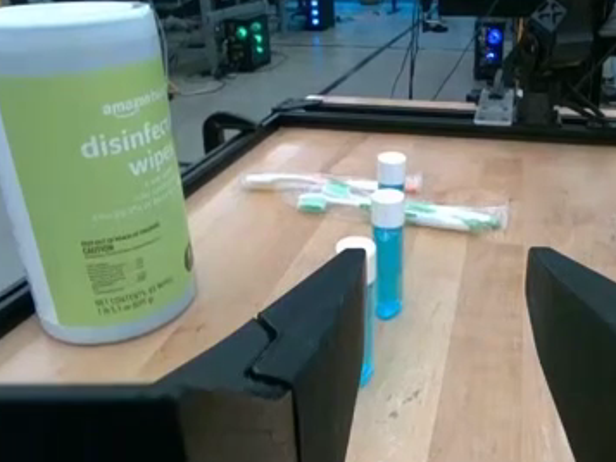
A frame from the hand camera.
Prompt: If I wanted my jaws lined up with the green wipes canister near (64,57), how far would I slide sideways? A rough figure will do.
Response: Left: 20 centimetres

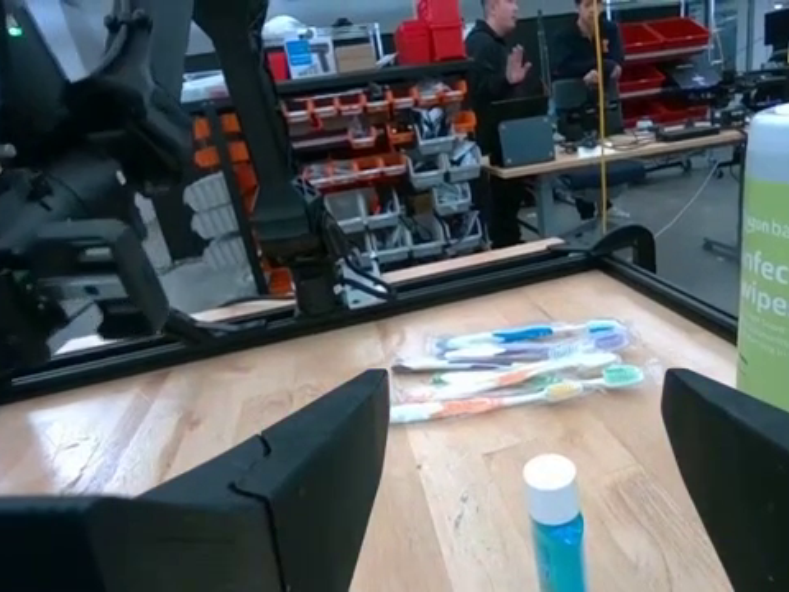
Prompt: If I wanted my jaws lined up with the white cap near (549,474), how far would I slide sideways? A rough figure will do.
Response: Right: 2 centimetres

